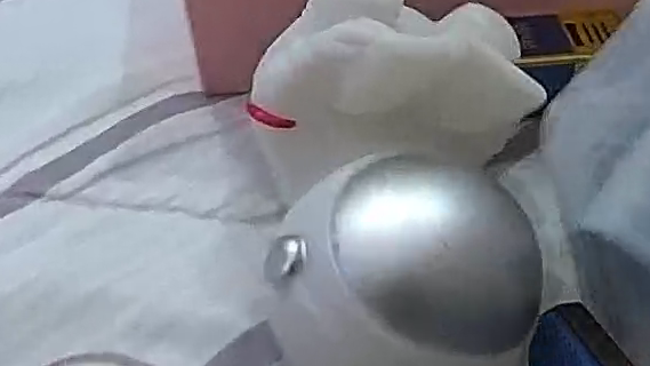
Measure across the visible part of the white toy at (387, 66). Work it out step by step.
Physical size ≈ 4.7 cm
Edge pixels: (251, 93), (518, 42)
Size in the image = √((518 - 251)² + (93 - 42)²) = 272 px
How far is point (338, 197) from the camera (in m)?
0.102
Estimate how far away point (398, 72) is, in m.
0.105
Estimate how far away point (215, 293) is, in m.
0.128
